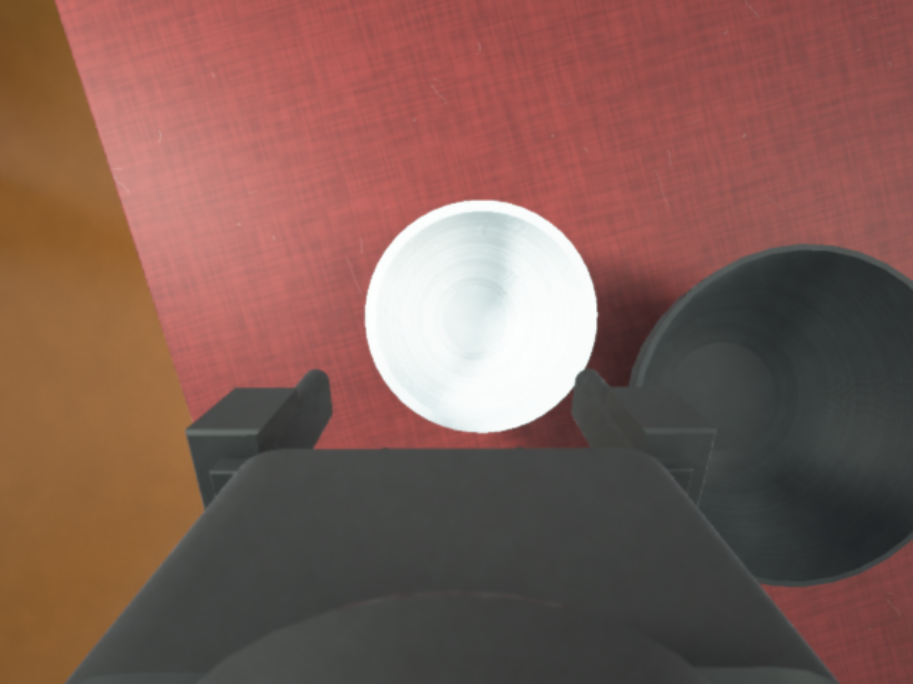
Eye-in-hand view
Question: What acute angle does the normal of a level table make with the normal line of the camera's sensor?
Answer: 3 deg

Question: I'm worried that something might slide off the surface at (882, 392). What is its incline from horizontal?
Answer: 58 deg

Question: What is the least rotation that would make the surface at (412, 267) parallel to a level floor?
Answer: 59 deg

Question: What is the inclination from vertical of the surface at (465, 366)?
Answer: 45 deg

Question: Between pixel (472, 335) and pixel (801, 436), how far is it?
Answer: 21.4 centimeters

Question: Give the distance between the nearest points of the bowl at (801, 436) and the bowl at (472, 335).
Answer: 2.3 centimeters

